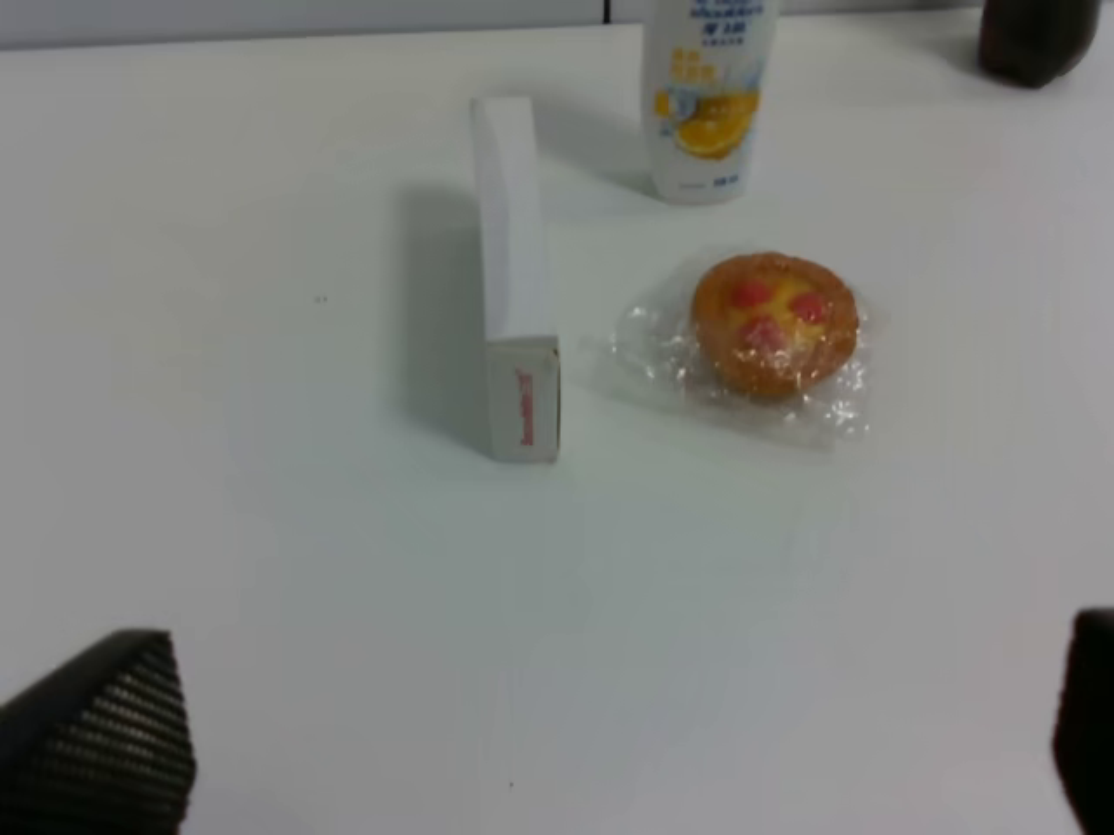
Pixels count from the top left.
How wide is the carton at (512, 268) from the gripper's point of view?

2.6 cm

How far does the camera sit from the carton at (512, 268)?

41.5 cm

